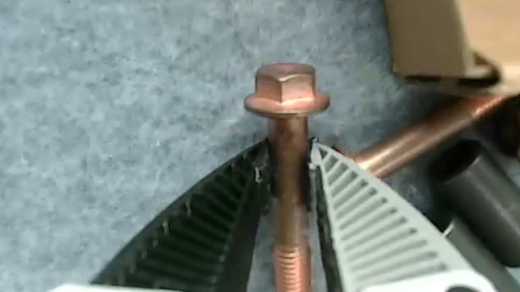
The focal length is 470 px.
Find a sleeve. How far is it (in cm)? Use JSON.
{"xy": [494, 205], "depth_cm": 12.8}
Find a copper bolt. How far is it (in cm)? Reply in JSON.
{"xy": [287, 92], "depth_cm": 11.1}
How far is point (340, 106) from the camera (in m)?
0.138
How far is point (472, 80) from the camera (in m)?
0.096
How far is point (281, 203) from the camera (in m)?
0.124
